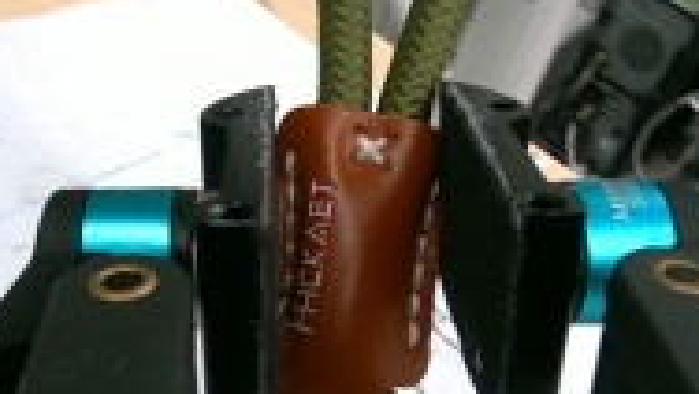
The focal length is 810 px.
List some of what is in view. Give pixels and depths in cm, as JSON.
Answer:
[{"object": "brown leather tag", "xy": [355, 262], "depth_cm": 10.6}]

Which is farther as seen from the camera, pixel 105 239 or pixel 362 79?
pixel 362 79

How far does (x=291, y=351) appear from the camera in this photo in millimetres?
105

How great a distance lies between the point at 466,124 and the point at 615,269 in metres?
0.032

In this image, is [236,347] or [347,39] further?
[347,39]

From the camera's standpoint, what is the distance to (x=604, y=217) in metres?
0.087

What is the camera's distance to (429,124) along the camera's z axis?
11.3 centimetres

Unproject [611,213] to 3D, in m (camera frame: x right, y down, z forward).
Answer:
(0.027, 0.002, 0.087)

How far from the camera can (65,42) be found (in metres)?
0.430

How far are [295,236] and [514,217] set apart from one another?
0.106 ft

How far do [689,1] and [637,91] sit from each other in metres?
0.173

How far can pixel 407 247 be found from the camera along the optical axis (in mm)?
110

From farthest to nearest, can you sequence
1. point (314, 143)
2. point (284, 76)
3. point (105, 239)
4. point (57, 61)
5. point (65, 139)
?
1. point (284, 76)
2. point (57, 61)
3. point (65, 139)
4. point (314, 143)
5. point (105, 239)

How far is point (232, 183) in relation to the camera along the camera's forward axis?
9.1 centimetres

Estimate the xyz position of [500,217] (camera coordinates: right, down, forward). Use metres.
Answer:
(0.016, 0.002, 0.090)

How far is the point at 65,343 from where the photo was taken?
2.57 inches

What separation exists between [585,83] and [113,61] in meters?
1.268

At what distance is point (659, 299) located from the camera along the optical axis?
7.2cm
